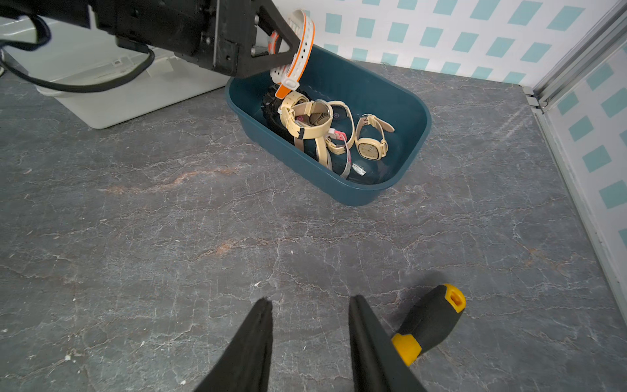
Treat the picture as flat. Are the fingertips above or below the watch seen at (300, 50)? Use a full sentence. The fingertips appear below the watch seen at (300, 50) in the picture.
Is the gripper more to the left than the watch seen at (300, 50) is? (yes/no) no
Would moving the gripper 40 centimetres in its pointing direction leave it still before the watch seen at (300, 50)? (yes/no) no
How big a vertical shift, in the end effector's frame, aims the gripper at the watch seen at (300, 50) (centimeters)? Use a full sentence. In the gripper frame, the vertical correction needed to align with the watch seen at (300, 50) is 10.6 centimetres up.
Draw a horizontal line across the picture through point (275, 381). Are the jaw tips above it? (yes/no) Yes.
